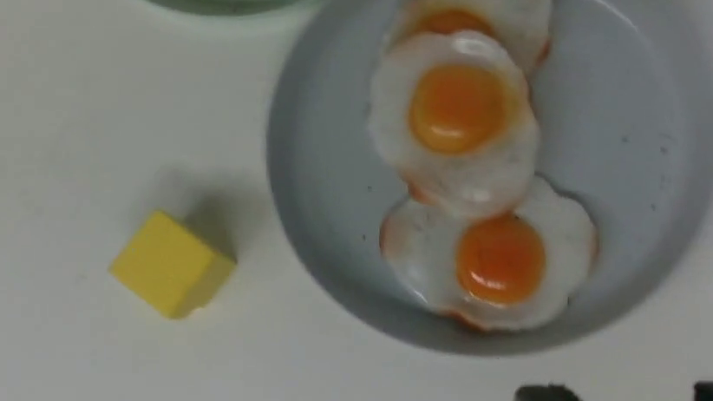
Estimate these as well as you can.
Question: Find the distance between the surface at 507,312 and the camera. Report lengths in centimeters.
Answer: approx. 33.4 centimeters

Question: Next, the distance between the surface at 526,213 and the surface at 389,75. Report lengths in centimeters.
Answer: approx. 8.4 centimeters

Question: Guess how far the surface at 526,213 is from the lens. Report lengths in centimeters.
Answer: approx. 34.2 centimeters

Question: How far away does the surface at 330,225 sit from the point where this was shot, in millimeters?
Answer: approx. 356 millimeters

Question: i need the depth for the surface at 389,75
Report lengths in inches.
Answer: approx. 13.8 inches

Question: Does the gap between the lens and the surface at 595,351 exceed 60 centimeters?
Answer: no

